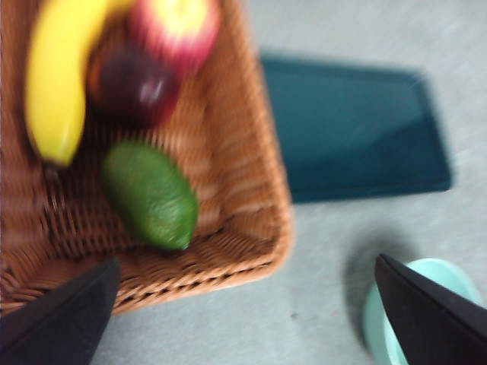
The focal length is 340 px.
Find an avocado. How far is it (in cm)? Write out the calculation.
Location: (150, 195)
Edges: (119, 142), (183, 249)
Span in pixels = √((183 - 119)² + (249 - 142)²) = 125 px
Actual span ≈ 8.7 cm
Distance = focal length × actual span / span in pixels = 340 × 8.7 / 125 = 23.7 cm
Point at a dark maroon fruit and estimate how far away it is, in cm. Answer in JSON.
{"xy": [133, 84], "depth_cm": 23.7}
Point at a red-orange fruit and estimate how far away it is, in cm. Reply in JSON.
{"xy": [179, 26], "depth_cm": 25.7}
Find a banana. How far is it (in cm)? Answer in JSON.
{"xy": [57, 76], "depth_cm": 23.5}
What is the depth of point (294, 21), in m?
0.413
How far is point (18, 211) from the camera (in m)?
0.215
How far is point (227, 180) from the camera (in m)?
0.293
